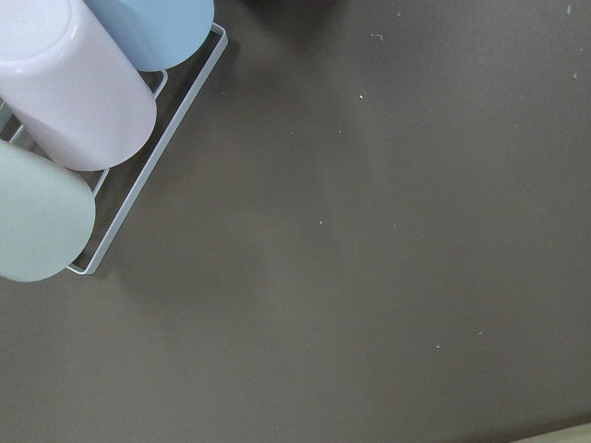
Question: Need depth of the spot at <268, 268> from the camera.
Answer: 34.6 cm.

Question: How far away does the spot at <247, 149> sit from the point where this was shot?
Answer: 35.6 cm.

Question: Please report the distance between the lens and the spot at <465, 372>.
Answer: 33.7 cm.

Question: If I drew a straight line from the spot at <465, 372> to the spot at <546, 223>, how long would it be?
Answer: 13.7 cm.

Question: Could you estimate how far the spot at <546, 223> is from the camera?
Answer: 34.8 cm.

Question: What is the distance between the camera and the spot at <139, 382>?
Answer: 33.7 cm.

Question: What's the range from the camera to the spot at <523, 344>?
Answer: 33.9 cm.

